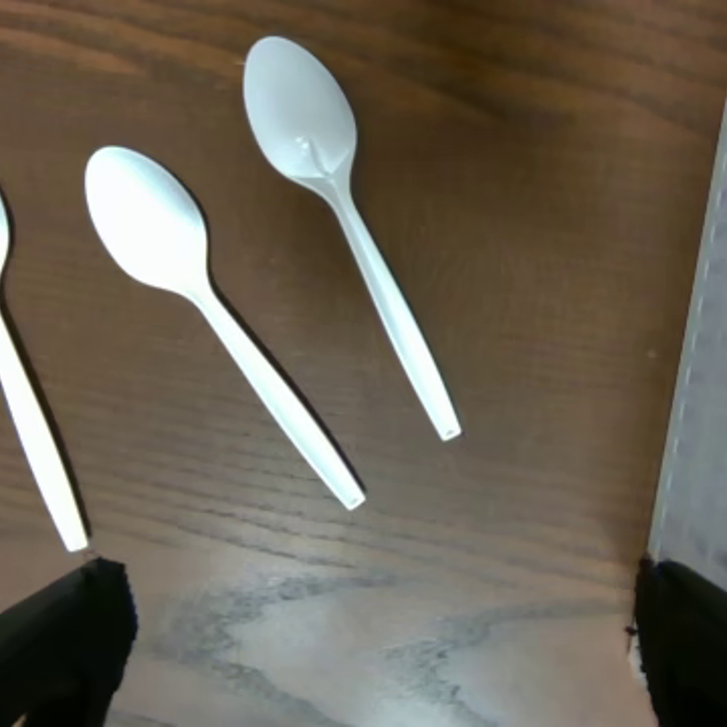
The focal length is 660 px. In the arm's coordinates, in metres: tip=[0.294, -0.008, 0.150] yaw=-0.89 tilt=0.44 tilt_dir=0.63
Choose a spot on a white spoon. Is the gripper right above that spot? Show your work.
White spoon: at (297, 104)
Going straight down, the gripper lands at: (363, 445)
Error right in the image ≈ -0.027 m
Error up in the image ≈ 0.130 m
Image right, in the arm's axes = (cos(yaw), sin(yaw)) = (cos(-0.89), sin(-0.89)) = (0.629, -0.777)
Image up, in the arm's axes = (-sin(yaw), cos(yaw)) = (0.777, 0.629)
Move = error right * image right + error up * image up = -0.027 * (0.629, -0.777) + 0.130 * (0.777, 0.629) = (0.084, 0.103) m
Target = tip + move = (0.294, -0.008) + (0.084, 0.103) = (0.378, 0.095) m
Length of the move = sqrt(0.084^2 + 0.103^2) = 0.133 m
Lined up (within 0.02 m)? 0.133 >= 0.02, so no
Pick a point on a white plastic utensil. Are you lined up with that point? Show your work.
White plastic utensil: at (144, 213)
Going straight down, the gripper lands at: (363, 445)
Error right in the image ≈ -0.085 m
Error up in the image ≈ 0.088 m
Image right, in the arm's axes = (cos(yaw), sin(yaw)) = (cos(-0.89), sin(-0.89)) = (0.629, -0.777)
Image up, in the arm's axes = (-sin(yaw), cos(yaw)) = (0.777, 0.629)
Move = error right * image right + error up * image up = -0.085 * (0.629, -0.777) + 0.088 * (0.777, 0.629) = (0.015, 0.121) m
Target = tip + move = (0.294, -0.008) + (0.015, 0.121) = (0.309, 0.113) m
Length of the move = sqrt(0.015^2 + 0.121^2) = 0.122 m
Lined up (within 0.02 m)? 0.122 >= 0.02, so no
